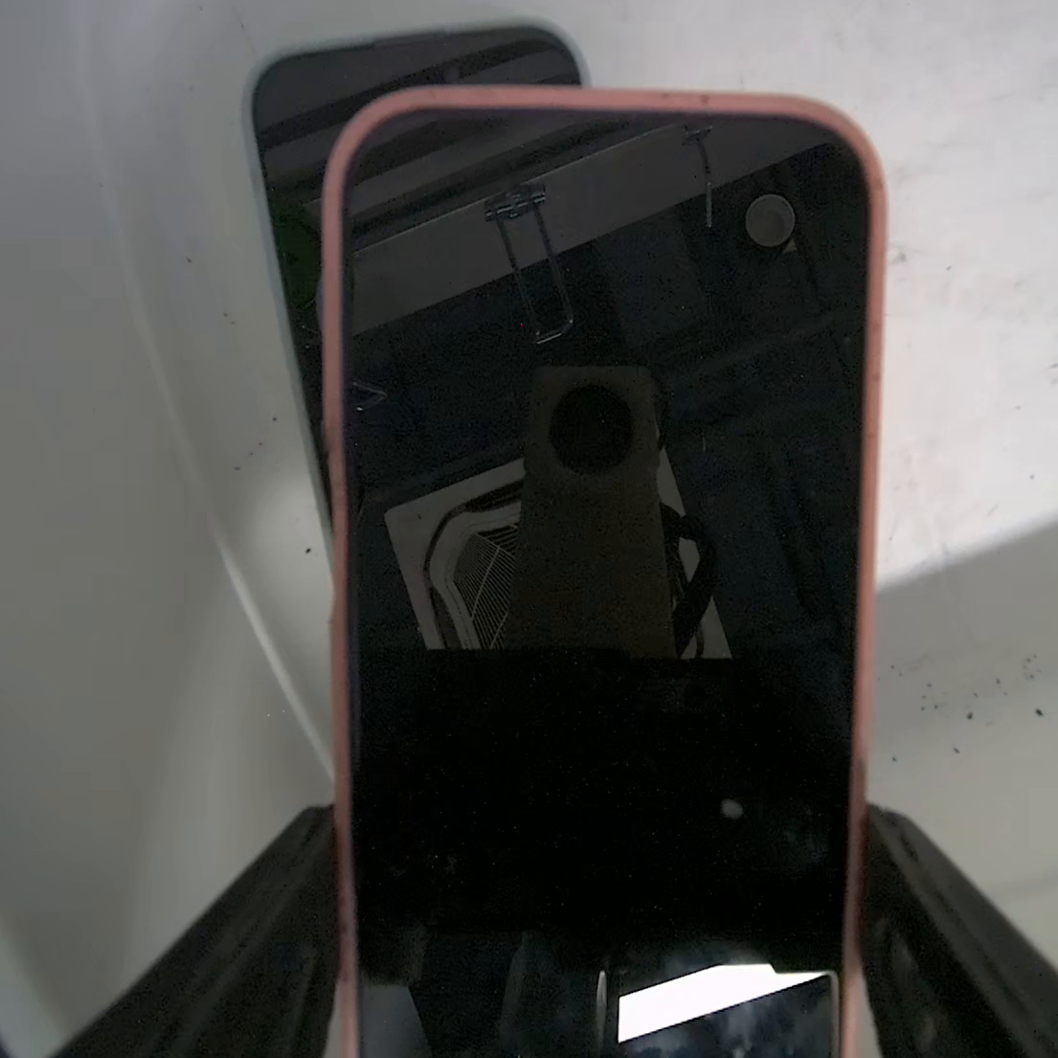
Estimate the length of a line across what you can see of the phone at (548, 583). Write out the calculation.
Actual size ~ 7.2 cm
Edges: (335, 583), (872, 583)
Apparent size = 872 - 335 = 537 px
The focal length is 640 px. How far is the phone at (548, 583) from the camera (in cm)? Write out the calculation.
Depth = focal length * actual size / apparent size = 640 * 7.2 / 537 = 8.6 cm
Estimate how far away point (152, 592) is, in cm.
12.4
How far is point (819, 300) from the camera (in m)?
0.09
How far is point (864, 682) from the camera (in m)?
0.09
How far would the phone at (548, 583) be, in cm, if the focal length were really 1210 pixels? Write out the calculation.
Depth = focal length * actual size / apparent size = 1210 * 7.2 / 537 = 16.2 cm
